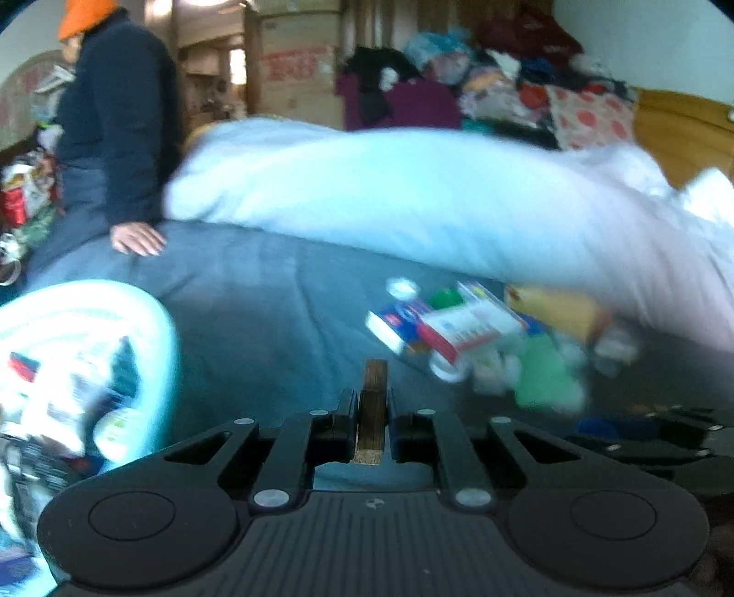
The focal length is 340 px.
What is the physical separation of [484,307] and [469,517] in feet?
1.115

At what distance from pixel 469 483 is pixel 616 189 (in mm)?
601

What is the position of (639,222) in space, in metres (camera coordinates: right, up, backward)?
(0.416, 0.144, -0.407)

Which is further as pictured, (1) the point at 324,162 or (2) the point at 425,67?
(2) the point at 425,67

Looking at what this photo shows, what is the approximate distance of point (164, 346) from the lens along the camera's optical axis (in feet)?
0.615

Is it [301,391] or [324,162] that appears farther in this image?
[324,162]

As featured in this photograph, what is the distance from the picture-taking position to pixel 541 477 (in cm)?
6.2

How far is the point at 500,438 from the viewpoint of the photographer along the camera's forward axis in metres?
0.081

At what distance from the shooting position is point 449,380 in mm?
324

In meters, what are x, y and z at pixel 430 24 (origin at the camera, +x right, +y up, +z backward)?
(0.322, 1.695, -1.449)

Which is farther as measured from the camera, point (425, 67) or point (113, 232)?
point (425, 67)

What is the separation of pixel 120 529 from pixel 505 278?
1.674ft

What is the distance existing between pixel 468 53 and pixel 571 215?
1.492 m

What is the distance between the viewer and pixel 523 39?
1206 mm

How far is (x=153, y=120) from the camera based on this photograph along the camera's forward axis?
0.547 m

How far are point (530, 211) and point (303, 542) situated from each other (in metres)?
0.502

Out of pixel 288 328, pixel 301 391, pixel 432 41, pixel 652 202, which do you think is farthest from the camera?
pixel 432 41

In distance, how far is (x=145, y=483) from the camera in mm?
55

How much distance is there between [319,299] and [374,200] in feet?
0.630

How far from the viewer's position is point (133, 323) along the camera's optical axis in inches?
8.98

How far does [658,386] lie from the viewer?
0.301 metres

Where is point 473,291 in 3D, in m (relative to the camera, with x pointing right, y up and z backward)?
(0.133, 0.032, -0.453)

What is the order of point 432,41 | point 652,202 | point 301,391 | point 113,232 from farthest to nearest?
point 432,41 → point 113,232 → point 652,202 → point 301,391
